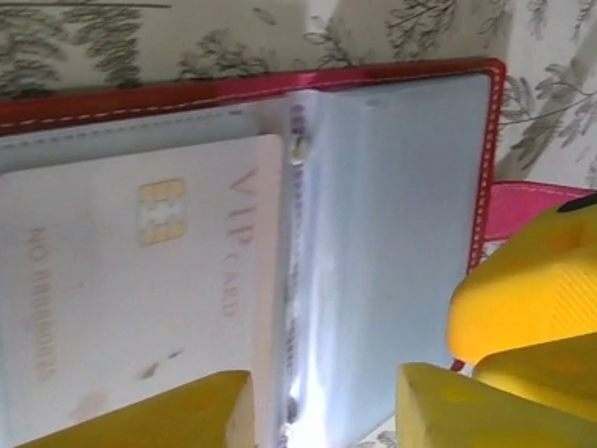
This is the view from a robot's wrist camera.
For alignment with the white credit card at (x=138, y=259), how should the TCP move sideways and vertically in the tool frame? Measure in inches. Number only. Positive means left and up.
+1.3, +0.5
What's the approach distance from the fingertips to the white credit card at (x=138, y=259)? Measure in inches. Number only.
0.7
